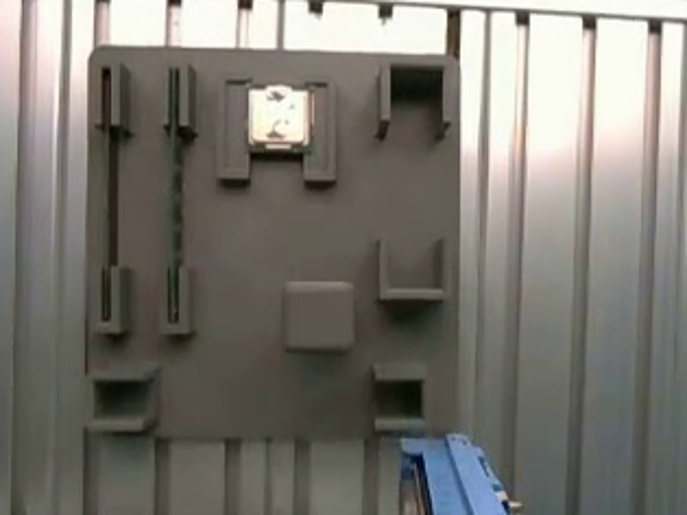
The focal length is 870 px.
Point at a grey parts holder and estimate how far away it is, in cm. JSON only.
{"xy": [273, 208], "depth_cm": 48.5}
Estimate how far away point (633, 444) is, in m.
0.513
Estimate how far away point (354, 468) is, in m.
0.501
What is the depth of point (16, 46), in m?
0.480
